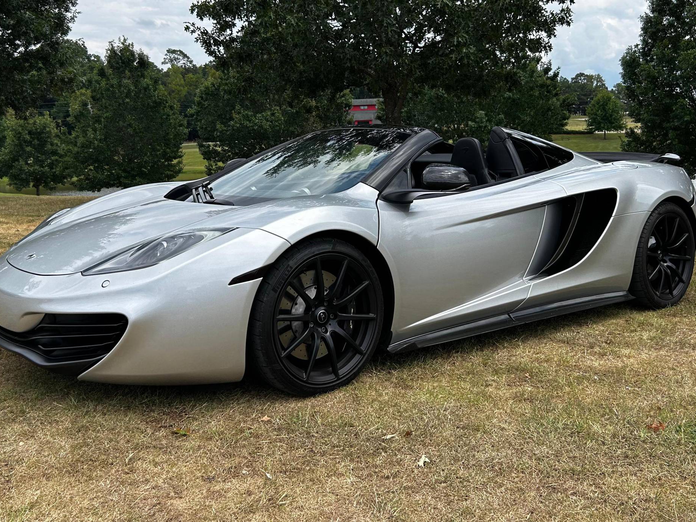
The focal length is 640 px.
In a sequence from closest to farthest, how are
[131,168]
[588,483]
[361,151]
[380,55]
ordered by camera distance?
[588,483] → [361,151] → [380,55] → [131,168]

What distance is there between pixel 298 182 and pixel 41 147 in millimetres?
49174

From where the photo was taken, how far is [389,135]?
3773mm

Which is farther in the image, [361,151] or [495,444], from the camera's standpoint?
[361,151]

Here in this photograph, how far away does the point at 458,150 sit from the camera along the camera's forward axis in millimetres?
3941

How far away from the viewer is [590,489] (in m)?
2.18

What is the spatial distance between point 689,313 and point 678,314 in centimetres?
8

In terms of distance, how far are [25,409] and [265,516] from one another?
4.57 feet

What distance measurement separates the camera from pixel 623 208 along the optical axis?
410cm

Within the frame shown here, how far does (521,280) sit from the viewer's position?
12.1 feet

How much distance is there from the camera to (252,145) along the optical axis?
36397 millimetres

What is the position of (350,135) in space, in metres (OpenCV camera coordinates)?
(0.02, -0.79, 3.98)

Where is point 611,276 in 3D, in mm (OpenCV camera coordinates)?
(1692, 98, 4121)

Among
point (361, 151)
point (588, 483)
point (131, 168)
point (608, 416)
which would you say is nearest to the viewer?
point (588, 483)

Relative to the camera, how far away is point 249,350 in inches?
111

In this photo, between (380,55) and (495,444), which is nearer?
(495,444)

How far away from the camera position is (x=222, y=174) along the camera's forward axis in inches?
163

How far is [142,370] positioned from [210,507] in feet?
2.51

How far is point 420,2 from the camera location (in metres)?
11.7

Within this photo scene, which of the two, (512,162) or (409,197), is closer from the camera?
(409,197)

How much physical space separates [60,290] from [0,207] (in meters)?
12.1

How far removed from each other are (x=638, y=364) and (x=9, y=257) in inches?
130

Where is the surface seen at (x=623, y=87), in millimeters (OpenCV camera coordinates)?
(10631, -6711, 24803)
